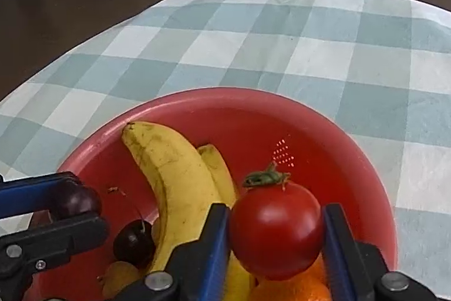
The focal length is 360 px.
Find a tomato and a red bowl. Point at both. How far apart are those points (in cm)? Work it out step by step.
Tomato: at (274, 225), depth ≈ 10.2 cm
Red bowl: at (255, 127), depth ≈ 21.7 cm
Difference across the image ≈ 3.0 cm
Depth difference = 21.7 - 10.2 = 11.5 cm
Distance = sqrt(difference across the image^2 + depth difference^2) = sqrt(3.0^2 + 11.5^2) = 11.9 cm
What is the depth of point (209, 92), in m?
0.221
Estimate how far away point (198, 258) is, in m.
0.089
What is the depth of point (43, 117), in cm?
30.9
